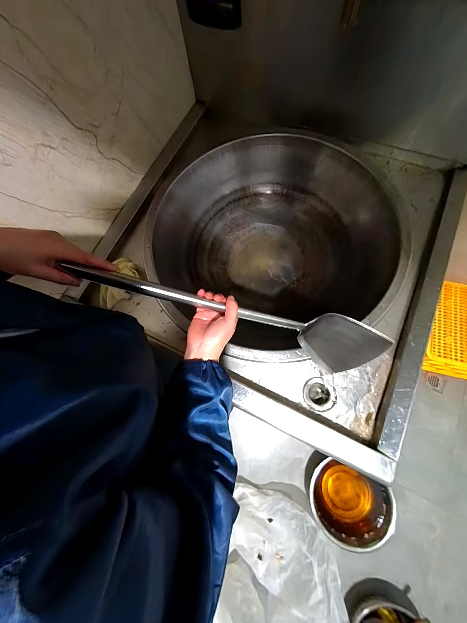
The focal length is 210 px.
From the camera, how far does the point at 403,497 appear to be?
3.321ft

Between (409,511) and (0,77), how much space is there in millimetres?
1990

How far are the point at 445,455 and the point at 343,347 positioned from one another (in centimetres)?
134.7

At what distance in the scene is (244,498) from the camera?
1.020 meters

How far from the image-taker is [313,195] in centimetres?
75.2

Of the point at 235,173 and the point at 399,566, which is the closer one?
the point at 235,173

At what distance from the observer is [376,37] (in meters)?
0.488

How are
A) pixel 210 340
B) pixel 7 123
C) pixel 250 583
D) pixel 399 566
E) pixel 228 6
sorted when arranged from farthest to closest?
pixel 399 566 > pixel 250 583 > pixel 228 6 > pixel 7 123 > pixel 210 340

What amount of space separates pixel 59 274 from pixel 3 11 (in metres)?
0.514

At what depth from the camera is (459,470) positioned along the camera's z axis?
109.5 cm

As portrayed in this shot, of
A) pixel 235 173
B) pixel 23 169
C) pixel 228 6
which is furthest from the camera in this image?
pixel 235 173

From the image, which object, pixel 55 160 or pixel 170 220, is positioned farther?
pixel 170 220

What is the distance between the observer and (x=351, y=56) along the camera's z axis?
0.523 metres

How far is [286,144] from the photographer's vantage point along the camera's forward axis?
687 millimetres

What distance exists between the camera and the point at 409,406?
485 millimetres

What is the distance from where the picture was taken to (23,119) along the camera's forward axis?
1.415 ft

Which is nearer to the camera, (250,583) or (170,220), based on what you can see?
(170,220)

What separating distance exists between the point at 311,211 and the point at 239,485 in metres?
1.321

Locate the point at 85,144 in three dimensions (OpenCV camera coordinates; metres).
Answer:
(-0.393, -0.445, 0.552)

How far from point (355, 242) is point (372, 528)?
1281 mm

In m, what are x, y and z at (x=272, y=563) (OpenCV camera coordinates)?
(0.179, 1.146, 0.944)

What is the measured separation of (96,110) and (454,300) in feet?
4.943

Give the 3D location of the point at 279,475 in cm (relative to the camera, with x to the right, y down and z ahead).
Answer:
(24.7, 86.9, 110.3)
